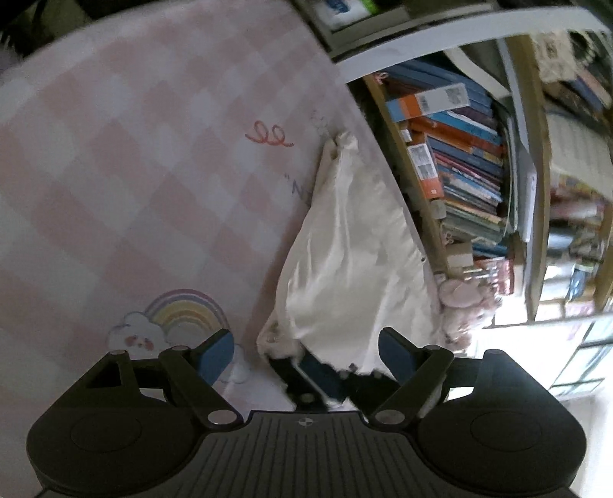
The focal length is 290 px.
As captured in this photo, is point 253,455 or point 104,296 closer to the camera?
point 253,455

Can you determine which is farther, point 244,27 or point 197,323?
point 244,27

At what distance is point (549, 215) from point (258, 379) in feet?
2.189

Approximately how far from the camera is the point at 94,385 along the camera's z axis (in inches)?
2.58

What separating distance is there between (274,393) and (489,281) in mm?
834

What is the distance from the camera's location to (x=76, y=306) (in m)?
0.102

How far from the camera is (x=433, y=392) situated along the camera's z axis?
6.9 cm

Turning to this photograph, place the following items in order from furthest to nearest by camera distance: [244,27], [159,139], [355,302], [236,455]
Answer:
1. [355,302]
2. [244,27]
3. [159,139]
4. [236,455]

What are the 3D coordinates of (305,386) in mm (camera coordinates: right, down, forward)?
(-1, 83, 182)

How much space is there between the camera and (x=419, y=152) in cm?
49.4

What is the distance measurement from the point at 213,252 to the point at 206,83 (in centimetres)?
13.1

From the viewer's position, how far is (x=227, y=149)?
7.58 inches

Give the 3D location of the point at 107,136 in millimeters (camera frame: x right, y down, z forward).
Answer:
(-110, -71, 119)

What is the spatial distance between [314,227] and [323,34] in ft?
1.267

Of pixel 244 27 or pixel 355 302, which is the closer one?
pixel 244 27

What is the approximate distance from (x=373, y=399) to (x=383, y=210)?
1.013 feet

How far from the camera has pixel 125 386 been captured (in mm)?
64

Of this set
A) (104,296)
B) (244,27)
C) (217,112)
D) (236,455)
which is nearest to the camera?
(236,455)

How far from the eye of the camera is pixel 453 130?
479 mm

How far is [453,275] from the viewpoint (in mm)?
759

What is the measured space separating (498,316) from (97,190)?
1130 mm

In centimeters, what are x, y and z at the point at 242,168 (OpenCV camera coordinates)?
(-4.9, -7.2, 20.4)

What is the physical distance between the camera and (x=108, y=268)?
0.392 feet
